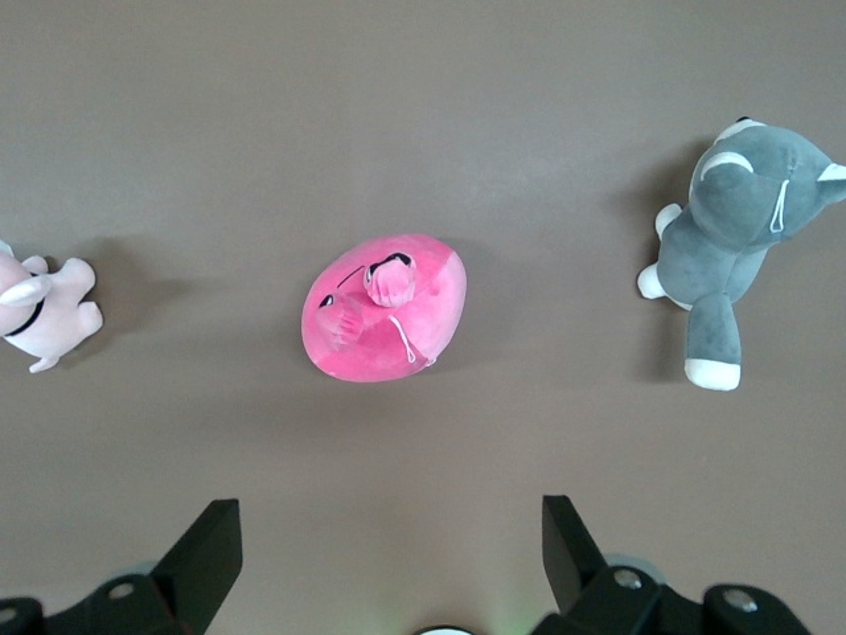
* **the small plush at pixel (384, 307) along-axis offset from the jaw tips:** 315 millimeters
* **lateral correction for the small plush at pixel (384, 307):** 25 millimeters left
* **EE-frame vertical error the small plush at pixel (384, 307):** 35 millimeters up
